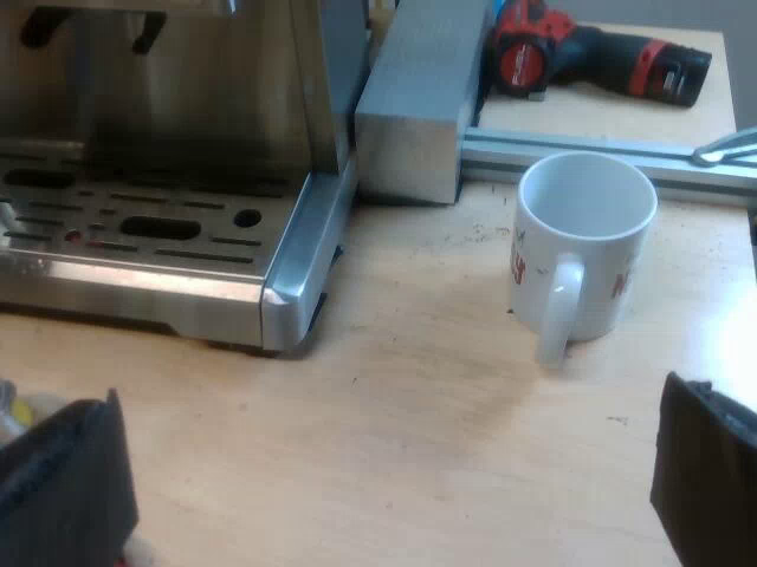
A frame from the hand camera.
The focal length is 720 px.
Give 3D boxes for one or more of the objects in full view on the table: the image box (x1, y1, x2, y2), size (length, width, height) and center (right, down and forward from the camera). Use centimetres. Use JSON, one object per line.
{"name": "white mug", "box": [511, 152, 658, 366], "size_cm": [11.3, 8.0, 9.4], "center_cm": [12.5, -1.1, 46.3]}

